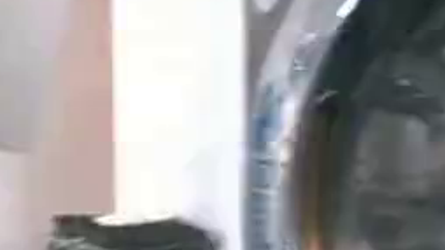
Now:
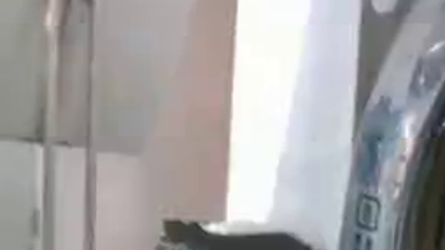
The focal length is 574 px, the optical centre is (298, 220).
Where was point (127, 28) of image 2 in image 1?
[2, 22]
